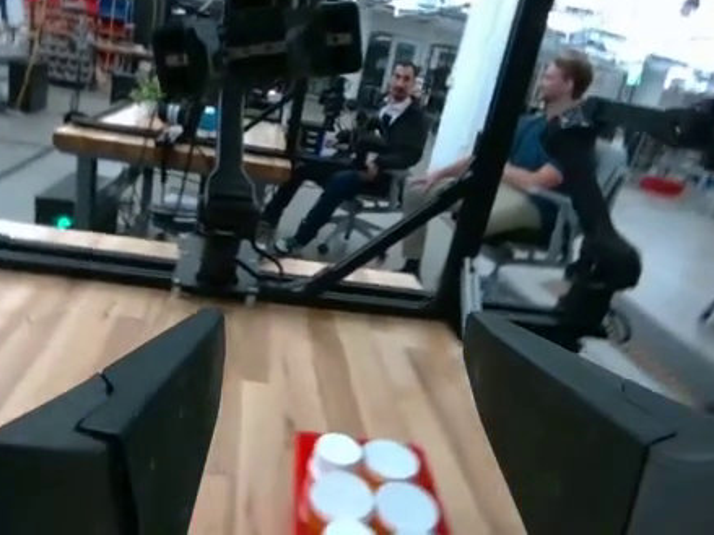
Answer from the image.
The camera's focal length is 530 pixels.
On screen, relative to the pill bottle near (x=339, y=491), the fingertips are higher.
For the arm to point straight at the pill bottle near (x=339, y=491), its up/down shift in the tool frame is 0.24 m down.
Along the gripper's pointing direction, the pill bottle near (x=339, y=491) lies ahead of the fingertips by 0.20 m.
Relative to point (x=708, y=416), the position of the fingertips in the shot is higher.
